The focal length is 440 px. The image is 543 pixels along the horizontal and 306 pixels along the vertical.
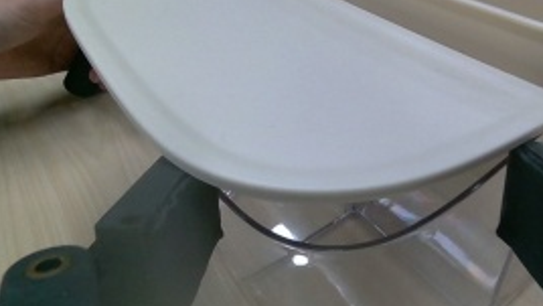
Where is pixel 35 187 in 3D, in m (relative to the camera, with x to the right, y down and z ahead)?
(-0.153, 0.022, 0.307)

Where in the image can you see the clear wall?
(371, 292)

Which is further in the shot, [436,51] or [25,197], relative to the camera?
[25,197]

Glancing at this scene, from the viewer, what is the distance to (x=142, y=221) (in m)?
0.071

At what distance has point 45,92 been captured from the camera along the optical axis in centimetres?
40.1

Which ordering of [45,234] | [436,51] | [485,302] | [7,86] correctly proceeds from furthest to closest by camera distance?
[7,86], [45,234], [485,302], [436,51]

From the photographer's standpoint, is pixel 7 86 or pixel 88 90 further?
pixel 7 86

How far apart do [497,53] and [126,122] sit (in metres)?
0.290

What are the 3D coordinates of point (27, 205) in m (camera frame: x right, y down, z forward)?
(-0.151, 0.033, 0.295)

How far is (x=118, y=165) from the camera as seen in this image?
1.018 ft

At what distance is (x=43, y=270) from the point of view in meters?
0.068

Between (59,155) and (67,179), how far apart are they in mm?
31

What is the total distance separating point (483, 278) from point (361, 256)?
0.059 meters

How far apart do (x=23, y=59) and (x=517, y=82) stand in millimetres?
336

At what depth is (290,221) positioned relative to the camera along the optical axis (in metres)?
0.246

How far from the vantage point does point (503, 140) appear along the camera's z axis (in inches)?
3.17

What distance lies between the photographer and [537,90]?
3.76 inches

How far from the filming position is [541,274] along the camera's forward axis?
0.264 feet
